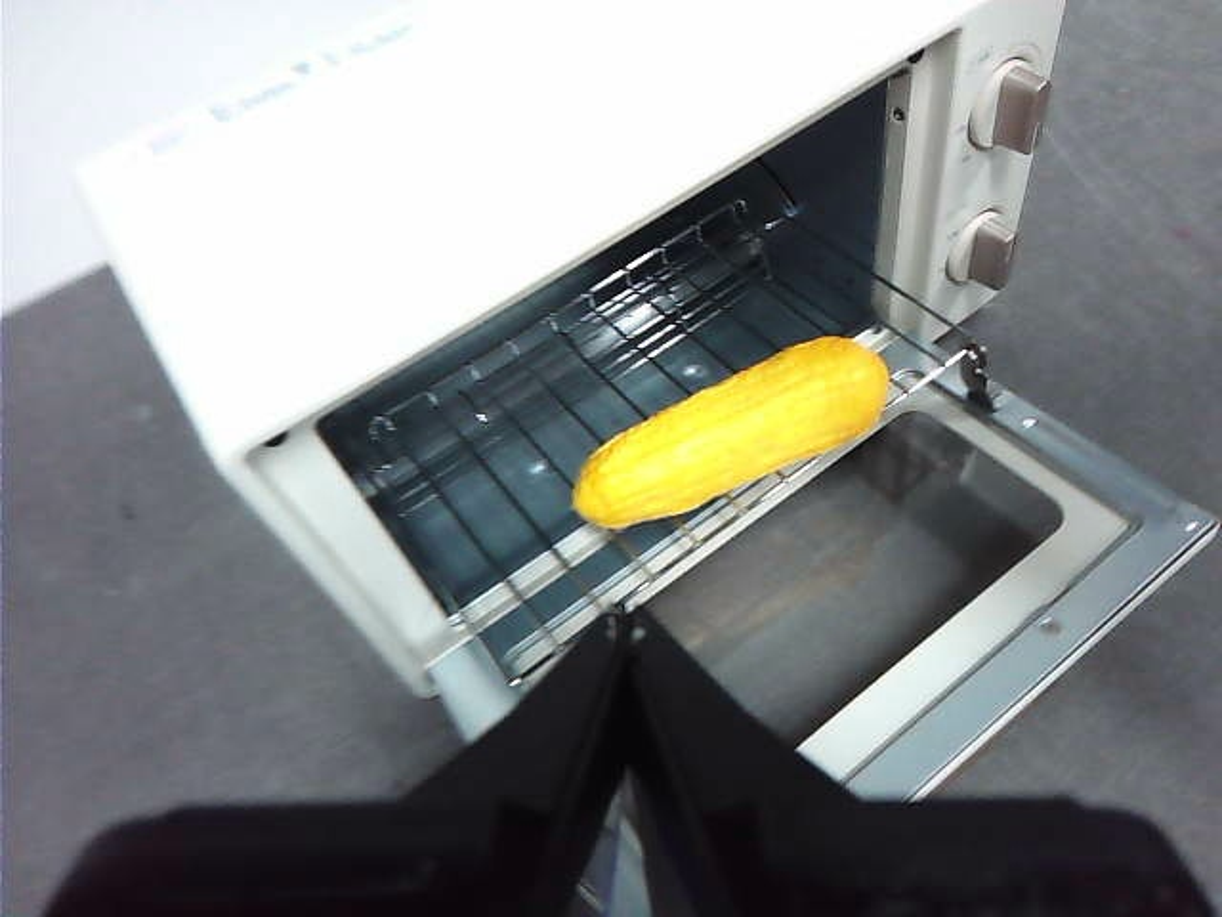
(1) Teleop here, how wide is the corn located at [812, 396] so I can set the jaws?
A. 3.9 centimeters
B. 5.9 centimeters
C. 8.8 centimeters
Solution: A.
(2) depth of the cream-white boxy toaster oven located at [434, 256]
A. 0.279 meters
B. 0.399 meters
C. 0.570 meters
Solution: A.
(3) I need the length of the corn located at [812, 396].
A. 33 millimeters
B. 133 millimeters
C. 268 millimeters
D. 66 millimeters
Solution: B.
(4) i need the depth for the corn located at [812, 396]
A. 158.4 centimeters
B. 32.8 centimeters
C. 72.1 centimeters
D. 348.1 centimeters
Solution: B.
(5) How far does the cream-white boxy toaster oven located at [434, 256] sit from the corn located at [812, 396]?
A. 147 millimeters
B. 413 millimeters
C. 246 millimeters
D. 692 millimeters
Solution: A.
